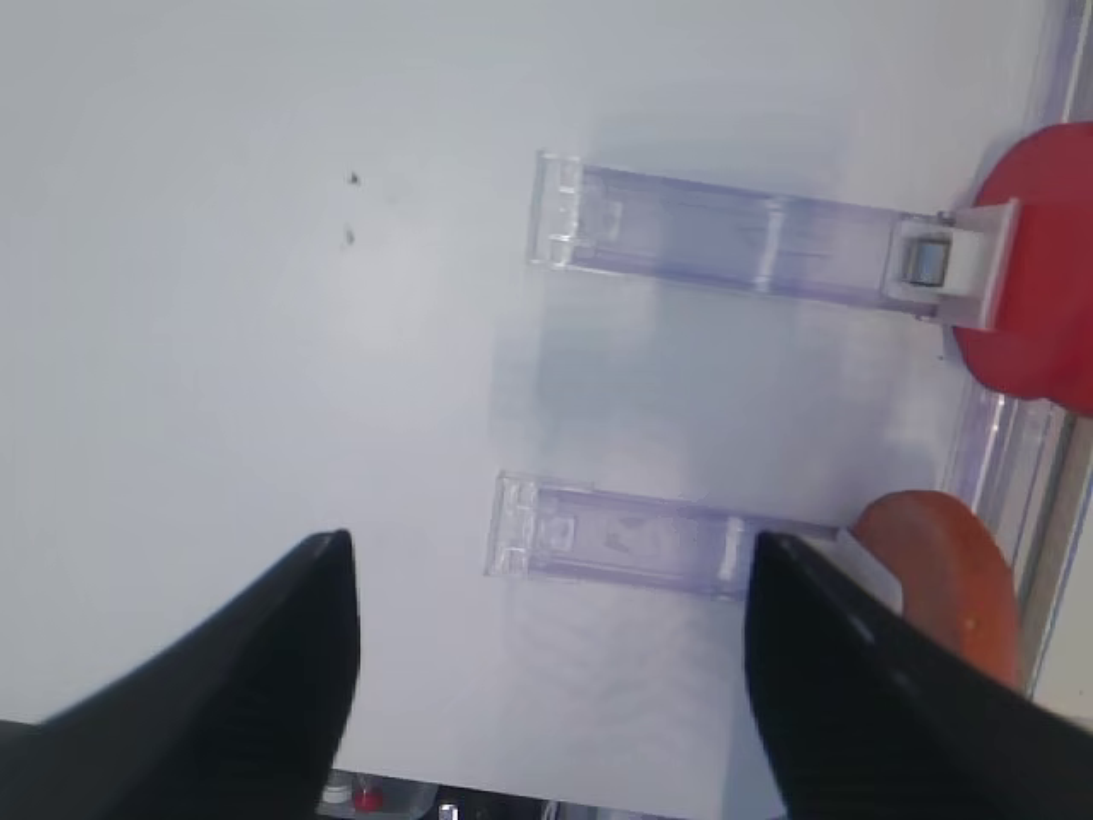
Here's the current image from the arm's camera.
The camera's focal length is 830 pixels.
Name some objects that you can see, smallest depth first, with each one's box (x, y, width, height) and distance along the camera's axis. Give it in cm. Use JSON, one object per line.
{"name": "reddish-brown oval object", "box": [852, 490, 168, 198], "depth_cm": 23.0}
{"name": "red round object", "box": [955, 123, 138, 292], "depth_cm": 23.7}

